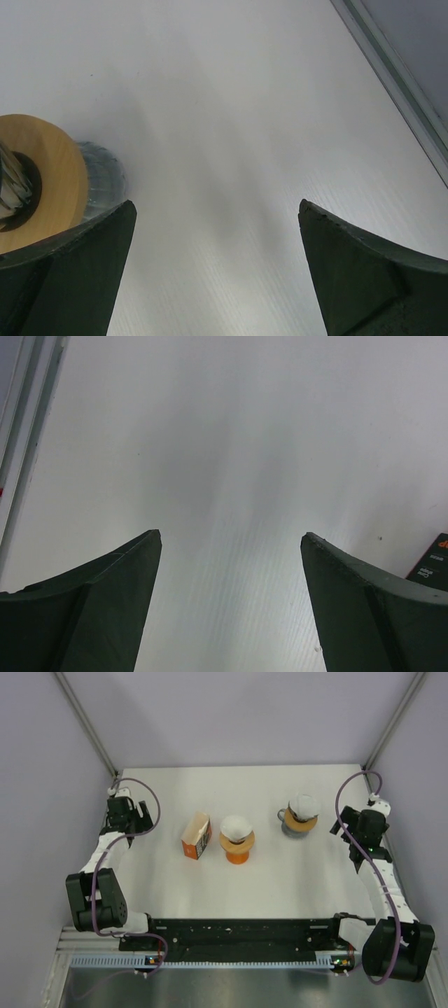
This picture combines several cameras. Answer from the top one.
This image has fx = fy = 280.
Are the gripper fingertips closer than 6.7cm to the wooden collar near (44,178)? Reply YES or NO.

NO

